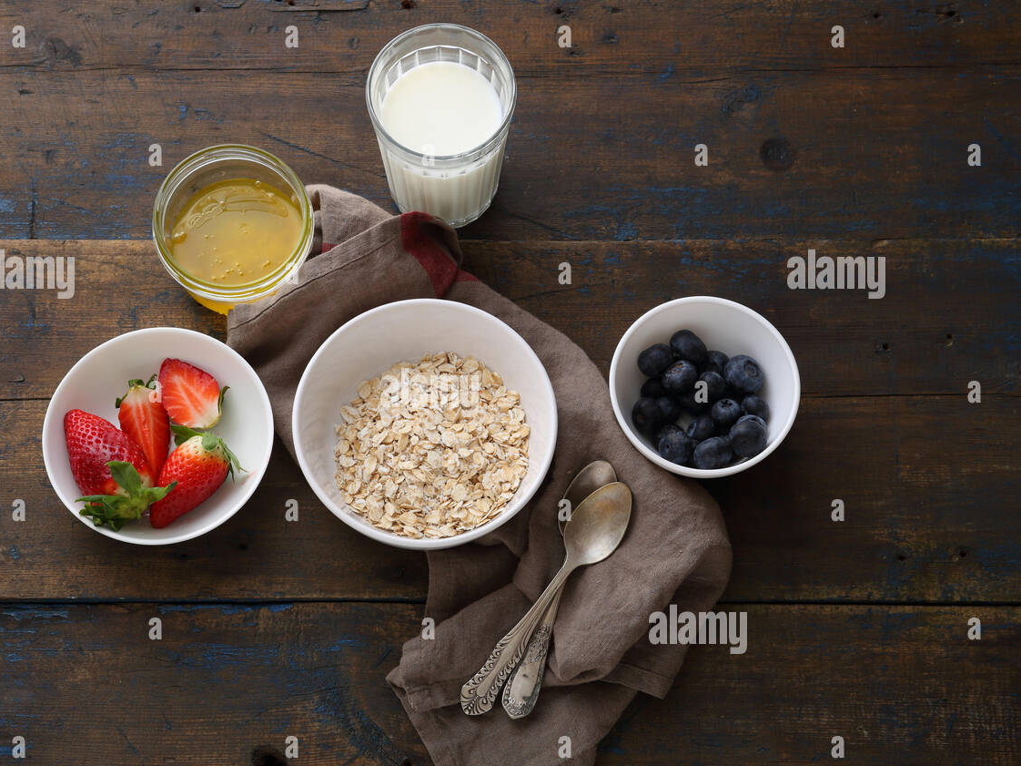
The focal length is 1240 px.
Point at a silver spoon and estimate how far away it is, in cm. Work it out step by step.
Position in the image: (543, 633)
Opposite edges: (512, 718), (595, 460)
Apparent span = sqrt((595 - 512)^2 + (718 - 460)^2) = 271 px
Actual span ≈ 14.2 cm
Depth = focal length * actual span / apparent span = 1240 * 14.2 / 271 = 65.0 cm
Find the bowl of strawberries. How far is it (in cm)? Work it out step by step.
Position in the image: (158, 436)
Opposite edges: (47, 476), (267, 396)
Apparent span = sqrt((267 - 47)^2 + (476 - 396)^2) = 234 px
Actual span ≈ 12.3 cm
Depth = focal length * actual span / apparent span = 1240 * 12.3 / 234 = 65.2 cm
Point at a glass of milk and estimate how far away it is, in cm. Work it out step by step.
Position in the image: (442, 118)
Opposite edges: (438, 24), (448, 223)
Apparent span = sqrt((448 - 438)^2 + (223 - 24)^2) = 199 px
Actual span ≈ 10.5 cm
Depth = focal length * actual span / apparent span = 1240 * 10.5 / 199 = 65.4 cm
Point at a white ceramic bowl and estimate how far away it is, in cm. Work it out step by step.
Position in the image: (412, 345)
Opposite edges: (294, 409), (547, 378)
Apparent span = sqrt((547 - 294)^2 + (409 - 378)^2) = 255 px
Actual span ≈ 13.5 cm
Depth = focal length * actual span / apparent span = 1240 * 13.5 / 255 = 65.6 cm
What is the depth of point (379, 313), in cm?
64.9
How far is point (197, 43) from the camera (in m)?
0.707
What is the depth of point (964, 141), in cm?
70.2
